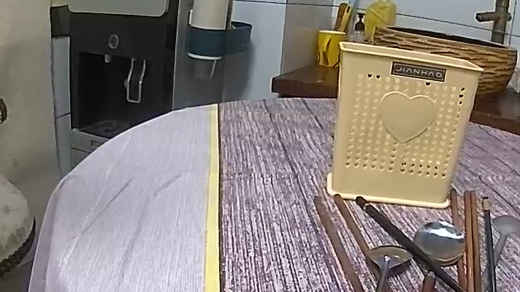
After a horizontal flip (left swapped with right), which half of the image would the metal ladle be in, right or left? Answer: Left
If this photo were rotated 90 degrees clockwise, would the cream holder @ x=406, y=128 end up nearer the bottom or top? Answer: Bottom
